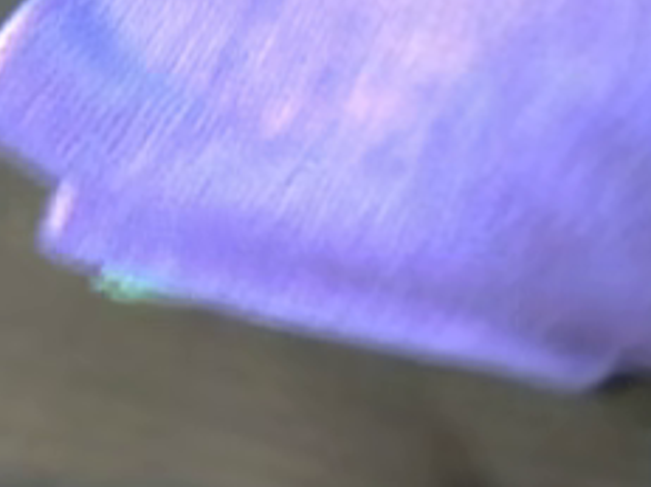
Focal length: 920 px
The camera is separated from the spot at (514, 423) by 21.3 cm.
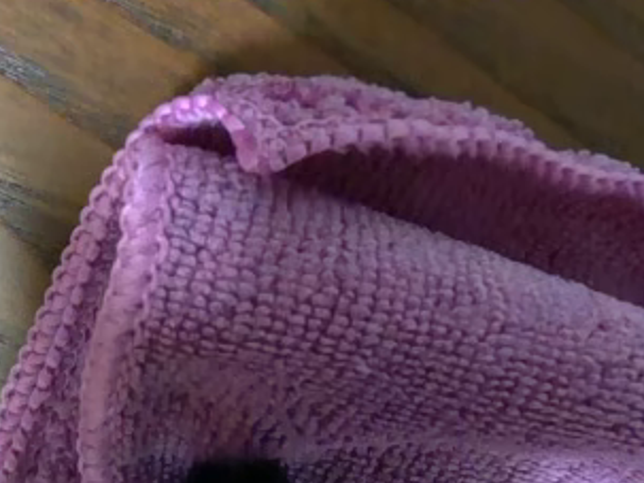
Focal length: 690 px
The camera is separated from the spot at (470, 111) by 9.3 cm.
